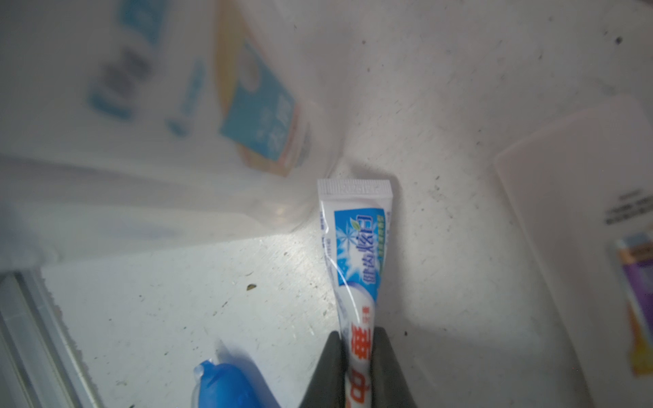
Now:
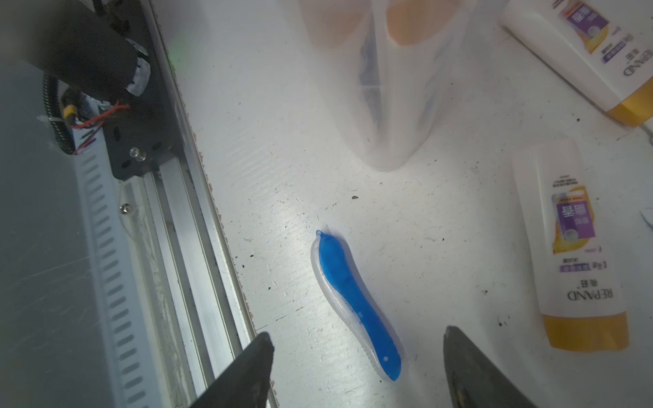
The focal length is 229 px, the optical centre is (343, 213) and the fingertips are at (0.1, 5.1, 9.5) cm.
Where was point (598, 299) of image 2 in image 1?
out of view
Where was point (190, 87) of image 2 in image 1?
out of view
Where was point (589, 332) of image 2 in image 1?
out of view
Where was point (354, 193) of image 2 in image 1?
[249, 279]
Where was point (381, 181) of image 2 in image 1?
[286, 249]
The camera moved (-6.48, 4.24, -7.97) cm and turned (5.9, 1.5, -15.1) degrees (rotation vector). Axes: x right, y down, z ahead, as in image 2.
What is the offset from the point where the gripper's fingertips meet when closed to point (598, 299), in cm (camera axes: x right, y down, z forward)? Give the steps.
Same point in image 1: out of view, so can't triangulate
Depth ≈ 12.8 cm
Right of the camera ≈ 14.4 cm
Down from the camera ≈ 4.5 cm
Offset = (right, down, depth) − fingertips = (14.4, 4.5, 12.8) − (0.1, 5.1, 9.5) = (14.3, -0.6, 3.3) cm
Between the fingers? no
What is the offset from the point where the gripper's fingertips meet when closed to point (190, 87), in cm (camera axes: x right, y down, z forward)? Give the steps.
Same point in image 1: out of view, so can't triangulate
Depth ≈ 23.1 cm
Right of the camera ≈ -15.6 cm
Down from the camera ≈ -12.0 cm
Offset = (right, down, depth) − fingertips = (-15.6, -12.0, 23.1) − (0.1, 5.1, 9.5) = (-15.7, -17.1, 13.6) cm
Between the fingers? no
